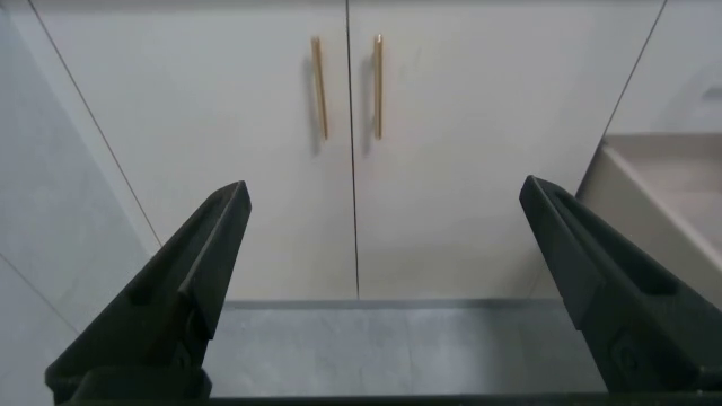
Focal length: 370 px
The direct distance between the cupboard doors at pixel (451, 169) and pixel (8, 321) works out to 0.68m.
Pixel (304, 67) and pixel (246, 367) are 0.70m apart.
The distance between the camera and pixel (695, 203) comes out to 0.71m.
Comparing pixel (256, 355) and pixel (304, 67), the smaller distance from the camera belongs to pixel (304, 67).
The cupboard doors at pixel (451, 169) are at a depth of 0.64m.
The distance from the camera to pixel (642, 93) is 0.55m.
Measured from the camera, the closer of pixel (246, 367) and pixel (8, 321) is pixel (8, 321).
From the lens, pixel (10, 197) is about 0.48m away.
